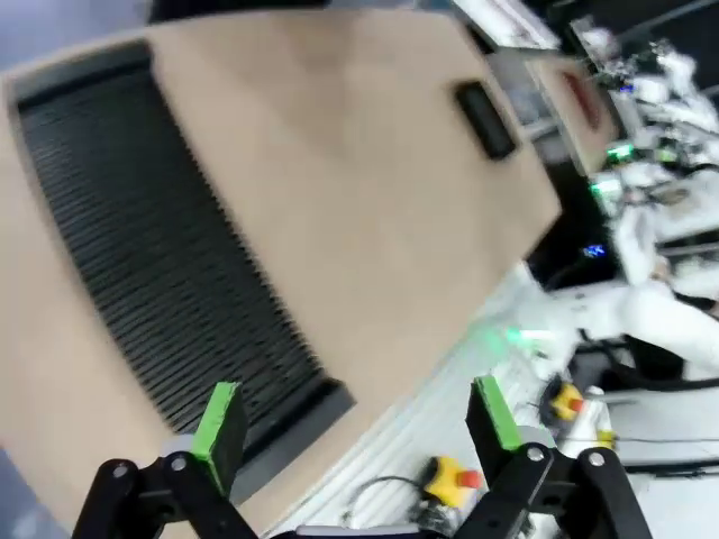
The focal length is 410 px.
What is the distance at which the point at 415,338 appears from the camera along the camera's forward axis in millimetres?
567

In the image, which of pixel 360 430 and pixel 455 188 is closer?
pixel 360 430

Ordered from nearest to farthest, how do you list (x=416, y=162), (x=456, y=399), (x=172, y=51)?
(x=172, y=51), (x=416, y=162), (x=456, y=399)

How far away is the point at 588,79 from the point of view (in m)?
2.133

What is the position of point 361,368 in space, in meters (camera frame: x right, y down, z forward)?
(0.003, 0.117, 0.501)

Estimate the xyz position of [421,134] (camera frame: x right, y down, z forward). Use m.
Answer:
(0.111, -0.249, 0.684)

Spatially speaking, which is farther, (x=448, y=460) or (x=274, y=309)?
(x=448, y=460)

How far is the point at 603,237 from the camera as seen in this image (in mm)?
2502

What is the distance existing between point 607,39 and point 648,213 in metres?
2.382

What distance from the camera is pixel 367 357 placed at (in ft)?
1.679

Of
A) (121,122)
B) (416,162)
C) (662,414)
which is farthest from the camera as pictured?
(662,414)

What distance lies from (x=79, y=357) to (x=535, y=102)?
89.57 inches

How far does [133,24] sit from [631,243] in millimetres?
2510

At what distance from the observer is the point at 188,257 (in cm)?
37.5

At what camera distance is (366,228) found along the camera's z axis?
1.826 ft

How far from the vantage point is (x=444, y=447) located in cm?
76.0

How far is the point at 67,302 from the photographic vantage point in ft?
1.019

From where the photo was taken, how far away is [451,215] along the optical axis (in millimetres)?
681

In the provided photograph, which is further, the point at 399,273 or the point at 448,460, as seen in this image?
the point at 448,460

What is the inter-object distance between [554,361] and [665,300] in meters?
0.350

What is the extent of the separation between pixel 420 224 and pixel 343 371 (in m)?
0.270

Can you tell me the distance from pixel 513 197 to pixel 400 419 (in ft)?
1.726

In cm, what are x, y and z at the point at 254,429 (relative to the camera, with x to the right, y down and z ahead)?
(-10.4, 15.2, 37.6)
